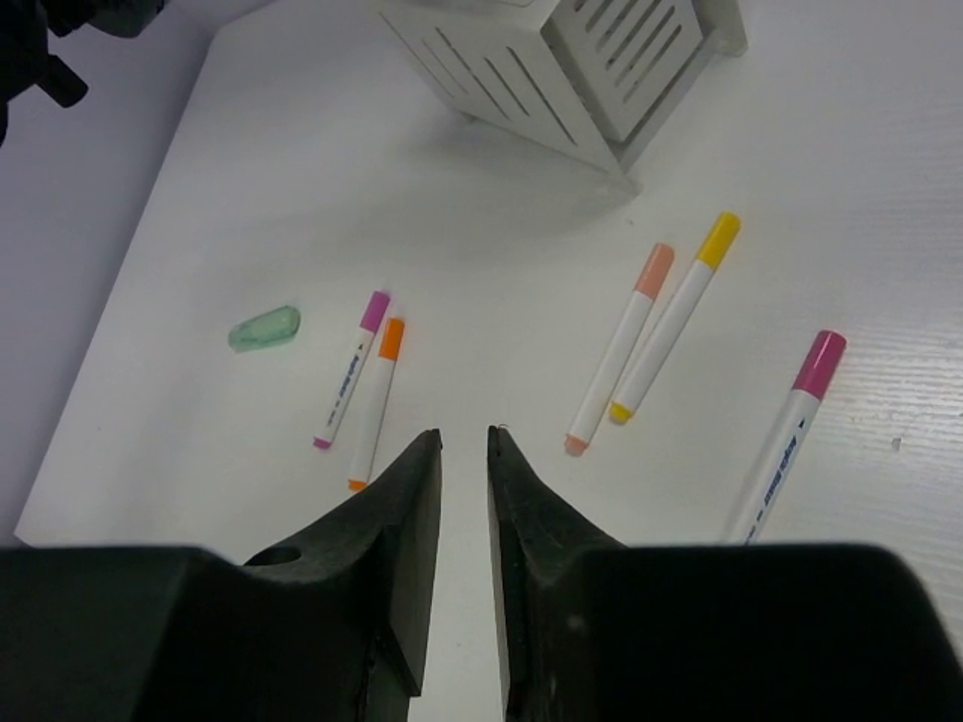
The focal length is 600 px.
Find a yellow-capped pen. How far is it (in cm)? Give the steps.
Position in the image: (683, 301)
Endpoints: (614, 421), (733, 214)
Span in pixels = sqrt((733 - 614)^2 + (421 - 214)^2) = 239 px
Physical span: about 12.4 cm
Depth = focal length * physical span / span in pixels = 600 * 12.4 / 239 = 31.1 cm
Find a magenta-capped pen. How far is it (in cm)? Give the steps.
Position in the image: (379, 301)
Endpoints: (320, 449), (383, 292)
Span in pixels = sqrt((383 - 320)^2 + (449 - 292)^2) = 169 px
Physical span: about 12.2 cm
Depth = focal length * physical span / span in pixels = 600 * 12.2 / 169 = 43.3 cm
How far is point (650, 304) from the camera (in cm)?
31.9
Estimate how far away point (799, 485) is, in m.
0.25
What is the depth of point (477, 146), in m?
0.44
